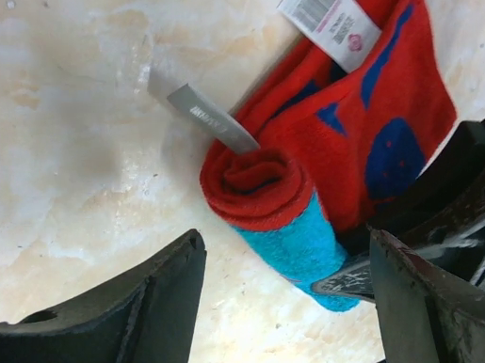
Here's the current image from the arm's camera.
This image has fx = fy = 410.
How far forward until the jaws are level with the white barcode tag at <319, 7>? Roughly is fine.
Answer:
About 11 cm.
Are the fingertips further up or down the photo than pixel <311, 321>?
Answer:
Up.
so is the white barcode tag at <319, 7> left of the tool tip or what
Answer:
No.
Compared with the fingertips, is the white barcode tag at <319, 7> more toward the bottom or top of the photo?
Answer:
Top.
